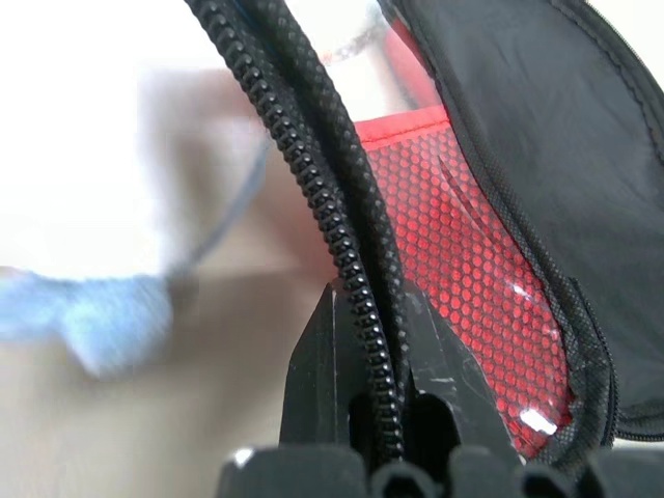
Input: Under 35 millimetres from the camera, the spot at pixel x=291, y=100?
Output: No
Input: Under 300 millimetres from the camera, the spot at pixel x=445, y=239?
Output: Yes
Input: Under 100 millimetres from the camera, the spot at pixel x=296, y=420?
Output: Yes
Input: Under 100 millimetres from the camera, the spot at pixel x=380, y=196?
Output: Yes
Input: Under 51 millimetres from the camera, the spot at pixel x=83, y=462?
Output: No
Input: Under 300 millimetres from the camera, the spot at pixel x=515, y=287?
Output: Yes
